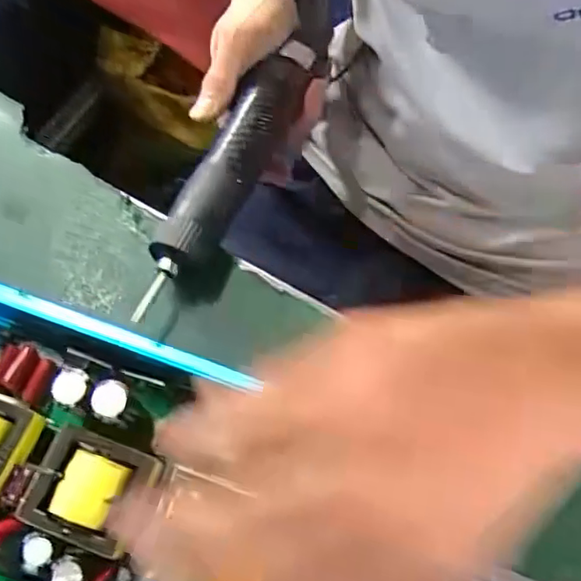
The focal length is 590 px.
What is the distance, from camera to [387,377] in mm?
194

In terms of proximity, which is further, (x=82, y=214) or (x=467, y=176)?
(x=467, y=176)

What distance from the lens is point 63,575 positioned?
24.5 centimetres

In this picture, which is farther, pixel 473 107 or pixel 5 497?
pixel 473 107

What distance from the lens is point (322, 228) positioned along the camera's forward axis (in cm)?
47.8

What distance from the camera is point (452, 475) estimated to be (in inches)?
7.16

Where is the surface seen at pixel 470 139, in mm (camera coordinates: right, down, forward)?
(118, -99, 390)

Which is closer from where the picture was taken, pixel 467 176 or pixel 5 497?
pixel 5 497

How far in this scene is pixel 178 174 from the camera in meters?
1.201

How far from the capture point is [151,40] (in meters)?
1.028

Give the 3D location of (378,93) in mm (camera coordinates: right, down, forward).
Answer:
(65, -146, 441)

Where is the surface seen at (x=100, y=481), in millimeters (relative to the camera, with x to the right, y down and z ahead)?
(-81, 81, 253)

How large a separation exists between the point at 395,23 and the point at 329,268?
0.183m

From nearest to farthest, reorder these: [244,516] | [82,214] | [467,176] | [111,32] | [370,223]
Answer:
[244,516]
[82,214]
[467,176]
[370,223]
[111,32]

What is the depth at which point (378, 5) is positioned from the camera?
1.315ft

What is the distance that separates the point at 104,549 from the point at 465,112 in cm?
32.9

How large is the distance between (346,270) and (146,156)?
2.565ft

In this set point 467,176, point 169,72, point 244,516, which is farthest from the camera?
point 169,72

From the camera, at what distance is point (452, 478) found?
0.596 ft

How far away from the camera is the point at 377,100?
444 mm

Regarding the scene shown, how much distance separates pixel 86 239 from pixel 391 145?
23.4cm

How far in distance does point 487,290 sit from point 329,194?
14.4 centimetres

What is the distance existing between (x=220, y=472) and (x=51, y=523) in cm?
9.8
